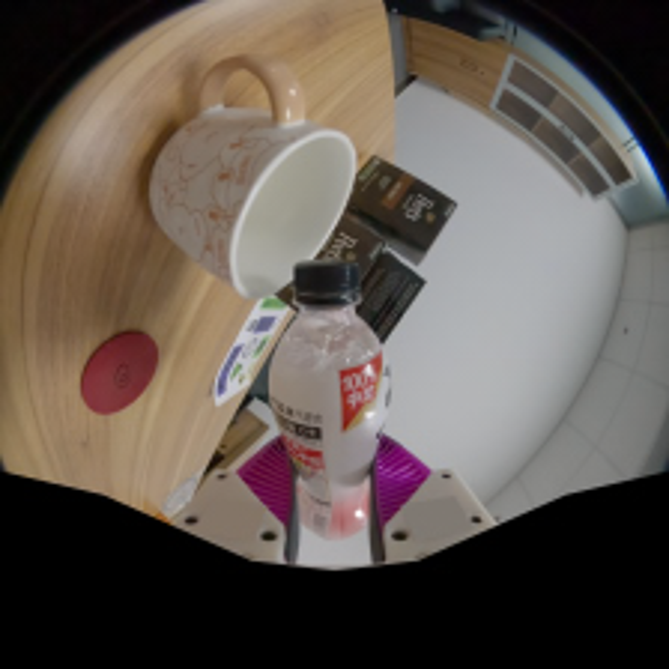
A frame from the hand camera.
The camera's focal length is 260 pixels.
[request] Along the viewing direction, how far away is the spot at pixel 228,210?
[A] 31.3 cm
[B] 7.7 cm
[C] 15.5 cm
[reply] [B] 7.7 cm
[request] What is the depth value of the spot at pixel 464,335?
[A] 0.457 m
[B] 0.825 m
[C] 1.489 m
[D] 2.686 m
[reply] [C] 1.489 m
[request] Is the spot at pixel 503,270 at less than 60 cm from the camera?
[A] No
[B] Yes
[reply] [A] No
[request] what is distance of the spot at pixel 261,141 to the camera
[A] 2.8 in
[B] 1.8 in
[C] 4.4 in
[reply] [A] 2.8 in
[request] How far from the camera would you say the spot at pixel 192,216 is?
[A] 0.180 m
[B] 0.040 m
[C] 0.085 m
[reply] [C] 0.085 m
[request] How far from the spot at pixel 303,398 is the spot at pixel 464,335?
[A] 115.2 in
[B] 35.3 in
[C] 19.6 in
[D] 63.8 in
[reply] [D] 63.8 in
